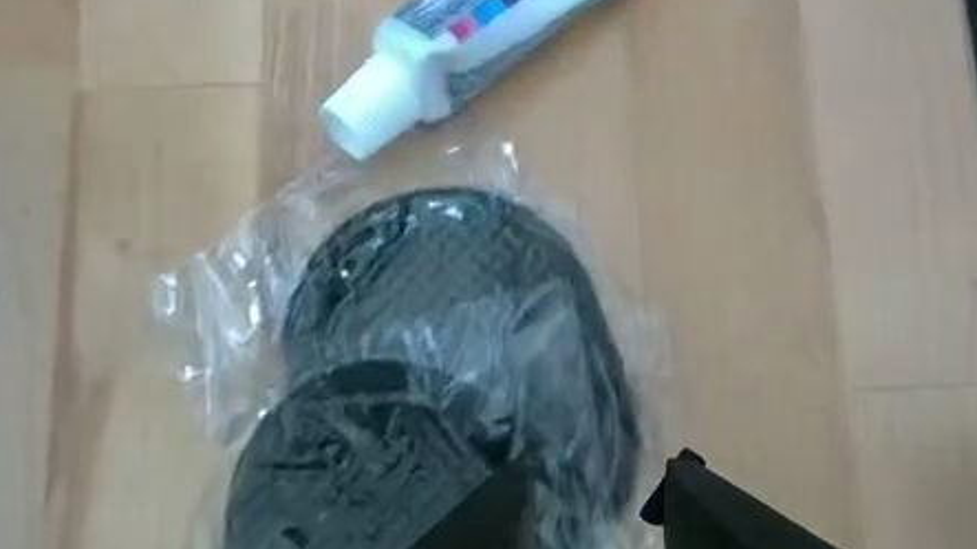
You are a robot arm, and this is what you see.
Moving forward 40 millimeters along where it's aimed, does the hand stay short of the white tube? yep
Looking at the image, how far left or right of the fingertips is the white tube (mm)? Answer in a sentence. The arm's lateral step to align the jaws with the white tube is 25 millimeters to the left.
